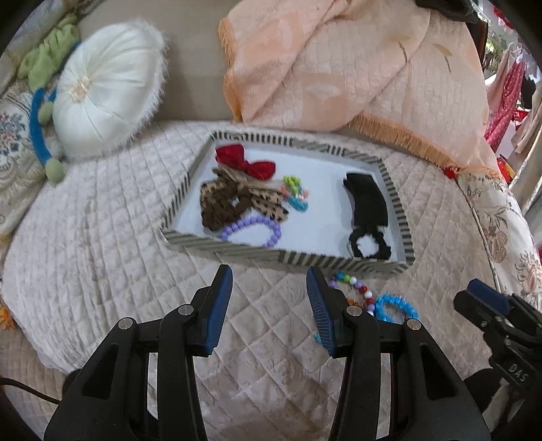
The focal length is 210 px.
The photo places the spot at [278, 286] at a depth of 23.3 cm.
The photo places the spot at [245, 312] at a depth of 21.1 cm.
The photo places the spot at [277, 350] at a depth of 18.7 cm.
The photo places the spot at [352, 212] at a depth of 30.7 cm.
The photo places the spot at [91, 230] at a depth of 25.2 cm.
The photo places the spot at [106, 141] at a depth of 33.8 cm.
